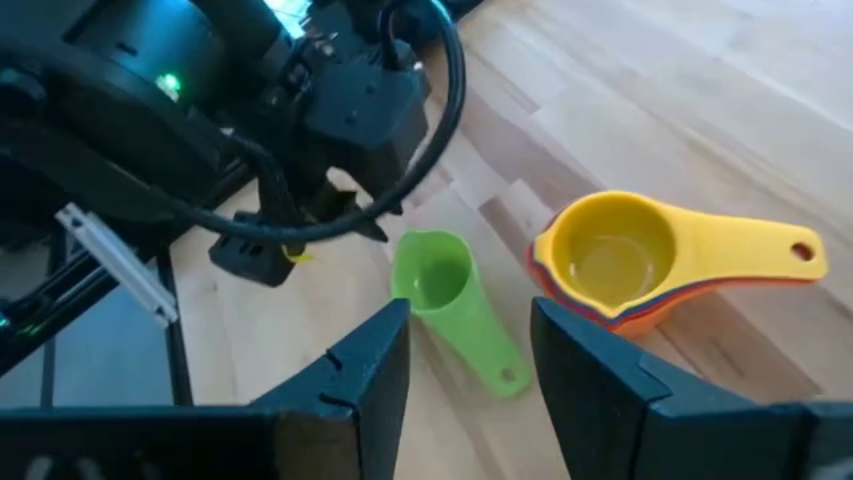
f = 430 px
Input: Depth of the yellow cup from the viewer?
Output: 0.269 m.
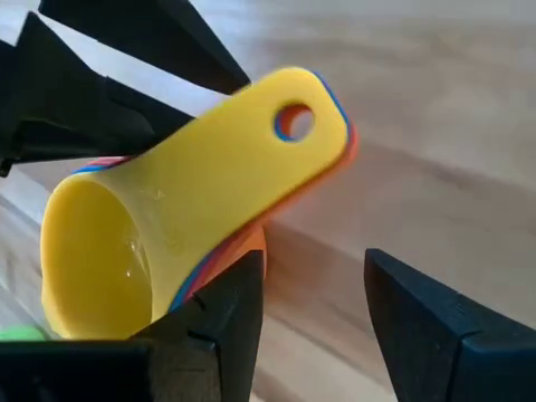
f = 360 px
Input: Depth of the yellow cup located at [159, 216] from the viewer?
Output: 0.106 m.
